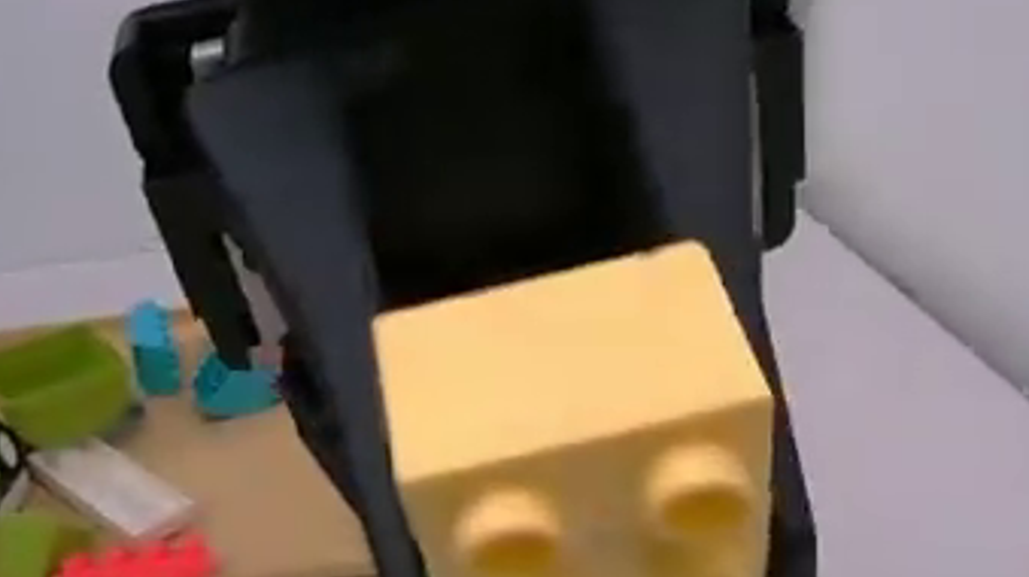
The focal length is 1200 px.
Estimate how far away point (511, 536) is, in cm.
10.2
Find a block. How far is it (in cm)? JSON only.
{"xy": [590, 438], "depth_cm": 10.1}
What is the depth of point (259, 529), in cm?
53.9
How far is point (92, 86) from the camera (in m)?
0.802
